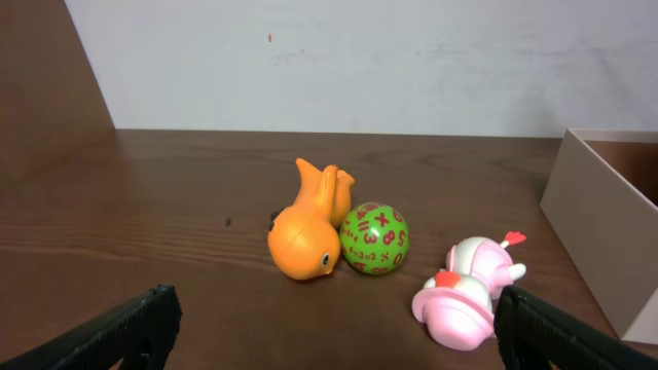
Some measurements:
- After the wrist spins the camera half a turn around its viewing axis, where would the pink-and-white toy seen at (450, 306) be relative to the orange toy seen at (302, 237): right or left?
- Left.
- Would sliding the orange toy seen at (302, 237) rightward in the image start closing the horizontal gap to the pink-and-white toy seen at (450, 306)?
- Yes.
